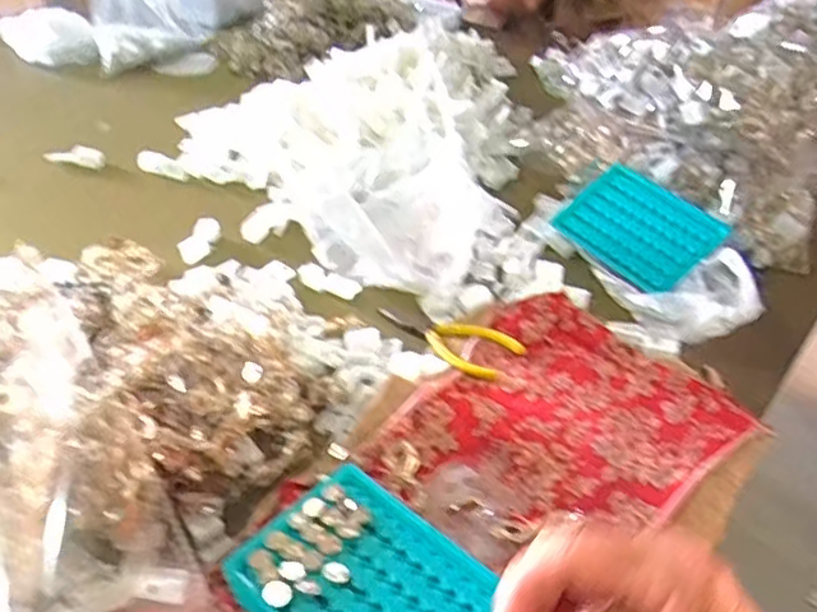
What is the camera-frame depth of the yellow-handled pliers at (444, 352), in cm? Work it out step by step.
Edges: (378, 309), (524, 354)
Actual size parallel to the image plane ~ 12.0 cm
Size in the image = sqrt((524 - 378)**2 + (354 - 309)**2) = 153 px
Focal length ~ 730 px
Depth = focal length * actual size / size in the image = 730 * 12.0 / 153 = 57.3 cm
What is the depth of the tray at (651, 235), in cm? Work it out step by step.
Edges: (581, 191), (697, 265)
Actual size parallel to the image plane ~ 12.5 cm
Size in the image = sqrt((697 - 581)**2 + (265 - 191)**2) = 138 px
Depth = focal length * actual size / size in the image = 730 * 12.5 / 138 = 66.1 cm
